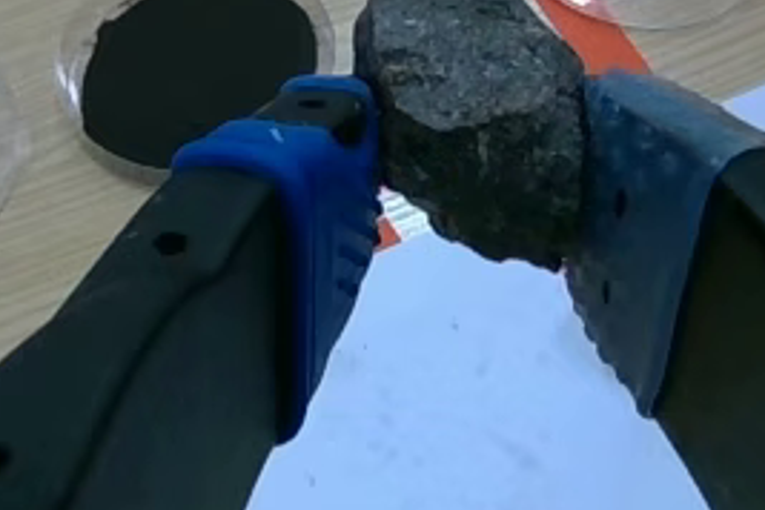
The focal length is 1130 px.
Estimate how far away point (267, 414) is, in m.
0.120
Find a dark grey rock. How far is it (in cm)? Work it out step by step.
Location: (477, 90)
Endpoints: (382, 124), (583, 124)
Size in pixels = 583 - 382 = 201 px
True size ~ 2.3 cm
Distance from the camera = focal length * true size / size in pixels = 1130 * 2.3 / 201 = 12.9 cm
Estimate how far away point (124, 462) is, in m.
0.083
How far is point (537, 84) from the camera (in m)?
0.132
